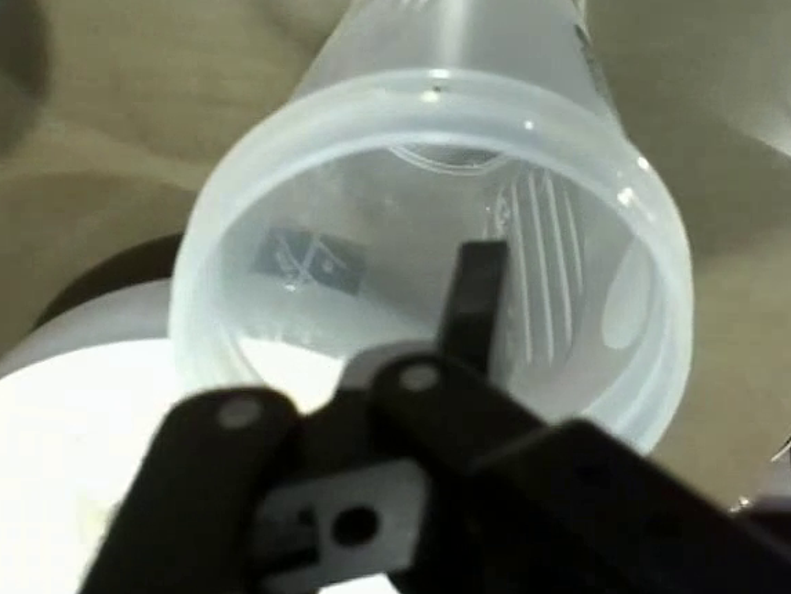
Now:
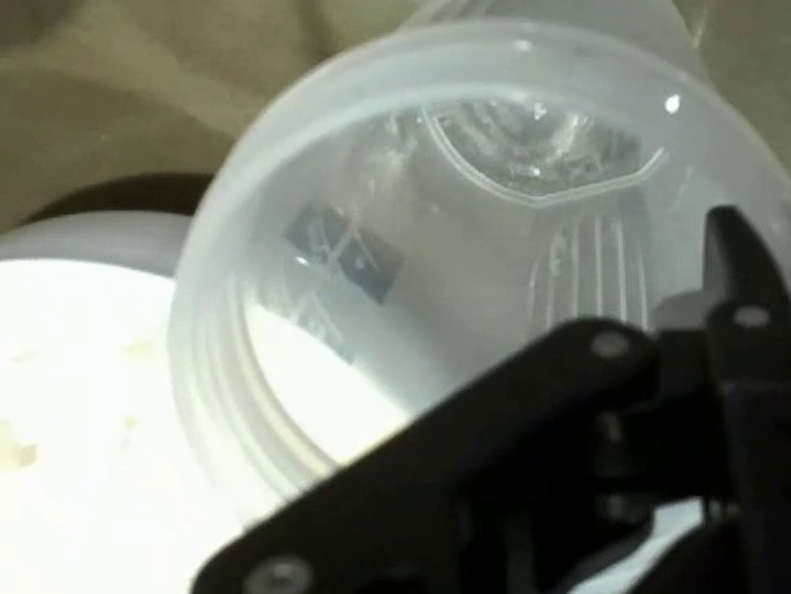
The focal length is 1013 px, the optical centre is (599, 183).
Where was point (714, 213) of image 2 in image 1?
moved
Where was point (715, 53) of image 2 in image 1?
[617, 12]
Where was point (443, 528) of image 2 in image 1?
on the gripper
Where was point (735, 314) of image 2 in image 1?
on the gripper
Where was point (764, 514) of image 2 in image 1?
on the gripper
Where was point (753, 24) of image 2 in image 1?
out of view
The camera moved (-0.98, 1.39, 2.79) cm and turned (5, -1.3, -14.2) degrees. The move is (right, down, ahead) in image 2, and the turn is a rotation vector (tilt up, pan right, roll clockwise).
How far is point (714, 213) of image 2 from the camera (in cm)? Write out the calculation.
Match in image 1: it moved, so can't triangulate
Depth by eye ≈ 16.5 cm
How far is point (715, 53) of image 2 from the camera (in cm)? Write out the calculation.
Match in image 1: (617, 12)
Lens distortion: small
With the camera's turn undone = (617, 12) rotated by (-5, 1.3, 14.2) degrees = (670, 113)
Parallax in y = 113 - 53 = 60 px
Pixels from centre = 113 - 183 = -70 px
Depth = (focal length * move down - pixels from centre * move ahead) / parallax = (1013 * 1.39 - (-70) * 2.79) / 60 = (1408.07 - (-195.3)) / 60 = 1603.37 / 60 = 26.7 cm
